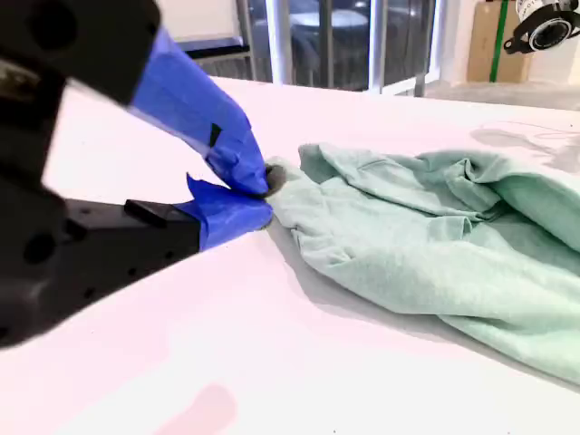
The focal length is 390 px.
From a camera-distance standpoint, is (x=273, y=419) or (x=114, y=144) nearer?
(x=273, y=419)

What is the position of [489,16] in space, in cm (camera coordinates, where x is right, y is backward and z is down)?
(119.3, -265.9, -141.4)

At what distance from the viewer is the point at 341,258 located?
17.7 centimetres

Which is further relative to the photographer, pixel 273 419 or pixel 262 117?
pixel 262 117

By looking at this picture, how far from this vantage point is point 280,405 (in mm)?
134

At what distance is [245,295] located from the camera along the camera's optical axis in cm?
18.9

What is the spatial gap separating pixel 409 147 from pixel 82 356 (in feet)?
1.07

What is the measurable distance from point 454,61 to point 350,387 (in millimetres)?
3122

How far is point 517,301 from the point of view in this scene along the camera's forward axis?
152 millimetres

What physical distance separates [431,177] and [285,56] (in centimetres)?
216.9

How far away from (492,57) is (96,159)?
2968 mm

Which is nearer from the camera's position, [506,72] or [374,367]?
[374,367]

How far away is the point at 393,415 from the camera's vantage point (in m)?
0.13

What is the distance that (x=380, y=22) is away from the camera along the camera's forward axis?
8.436 feet

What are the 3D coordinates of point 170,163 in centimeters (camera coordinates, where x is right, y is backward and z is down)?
(-13.0, -36.7, -4.8)

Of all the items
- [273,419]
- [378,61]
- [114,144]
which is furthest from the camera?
[378,61]

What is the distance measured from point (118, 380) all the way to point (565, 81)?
3081mm

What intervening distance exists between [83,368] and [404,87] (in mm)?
3097

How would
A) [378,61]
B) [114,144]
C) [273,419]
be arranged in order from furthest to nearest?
[378,61], [114,144], [273,419]

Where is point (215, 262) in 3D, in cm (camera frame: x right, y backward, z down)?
(-5.3, -21.8, 3.2)

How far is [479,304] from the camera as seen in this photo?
5.88 inches

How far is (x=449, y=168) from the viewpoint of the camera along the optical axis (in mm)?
250

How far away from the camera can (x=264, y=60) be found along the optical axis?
7.112 feet
